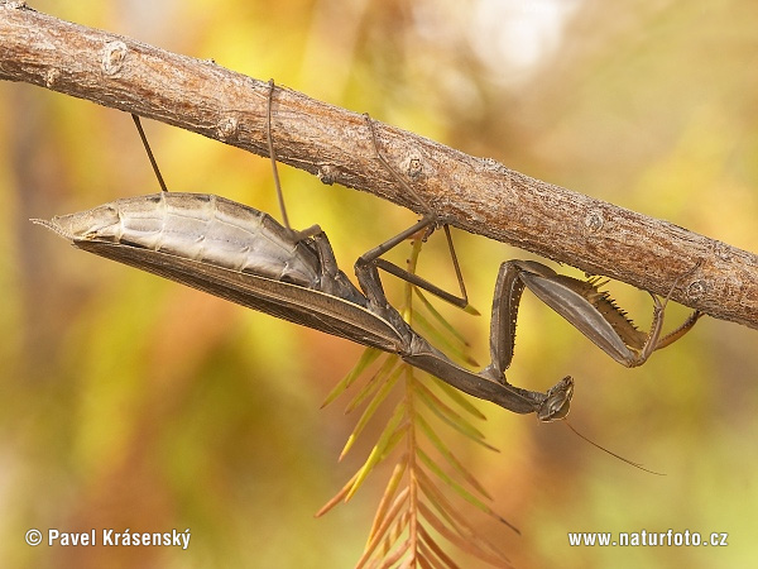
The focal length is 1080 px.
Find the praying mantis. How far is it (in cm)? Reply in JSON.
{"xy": [325, 288], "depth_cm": 14.0}
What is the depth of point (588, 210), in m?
0.13
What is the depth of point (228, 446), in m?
0.18
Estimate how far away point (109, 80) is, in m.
0.12
